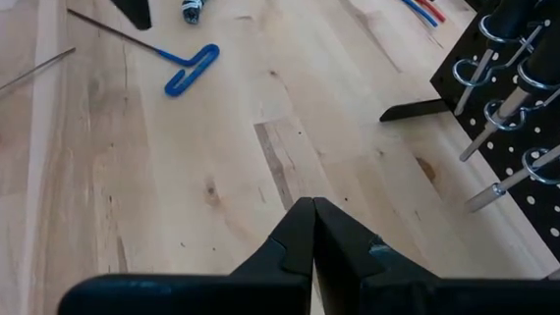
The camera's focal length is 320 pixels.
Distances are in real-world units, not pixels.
Going straight from point column 57, row 92 to point column 122, row 233 covers 6.0 inches.
The depth of point column 353, row 17 minus the depth of point column 361, row 183 comes out to 4.9 inches.
The actual distance between point column 27, row 166 and point column 428, row 63 is close to 15.8 inches.
Relative to the camera, point column 536, row 203 sits at a depth of 8.9 inches.
Relative to the camera, point column 428, row 63 sits at a depth of 14.2 inches.
Of point column 57, row 92 and point column 27, row 166, the camera is closer to point column 27, row 166.
